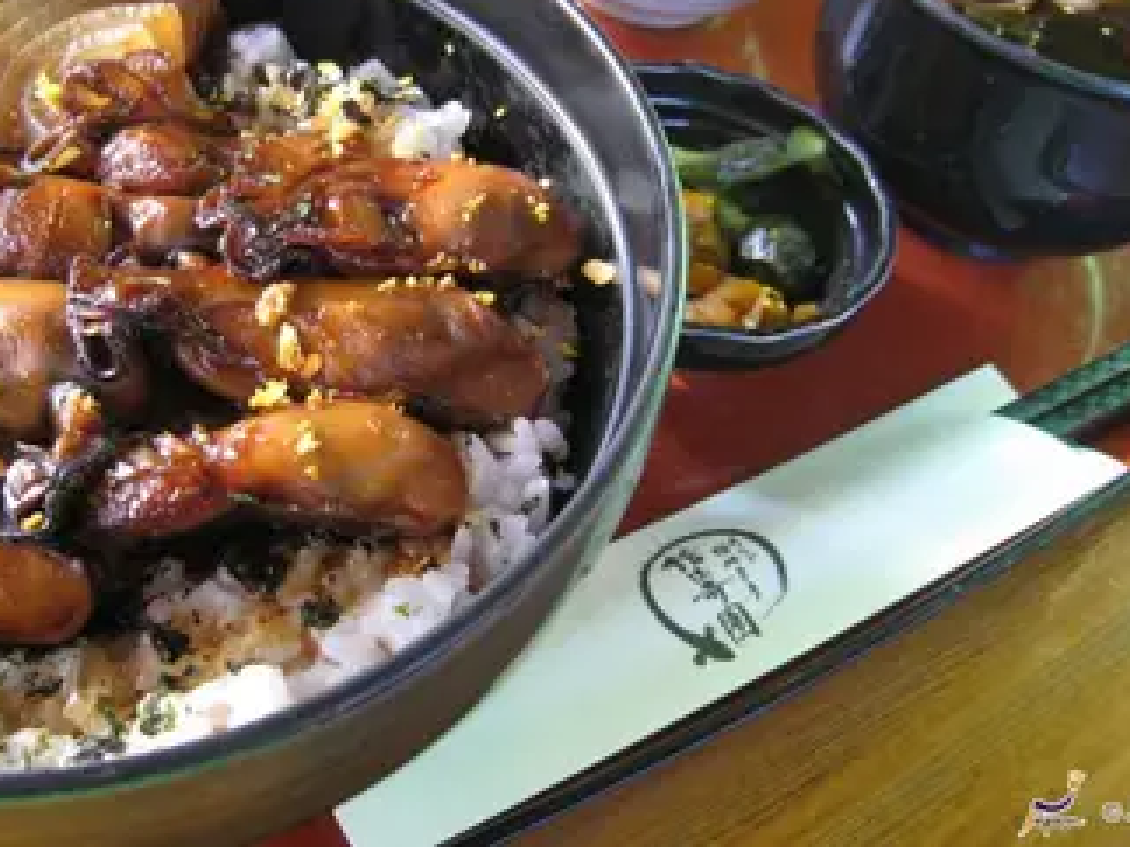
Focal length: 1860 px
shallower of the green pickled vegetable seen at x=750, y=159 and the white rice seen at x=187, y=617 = white rice
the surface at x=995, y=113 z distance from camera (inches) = 15.8
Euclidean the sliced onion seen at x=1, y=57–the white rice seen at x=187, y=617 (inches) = 4.8
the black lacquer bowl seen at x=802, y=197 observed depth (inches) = 16.7
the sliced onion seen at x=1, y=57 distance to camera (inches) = 14.9
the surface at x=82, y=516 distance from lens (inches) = 12.3
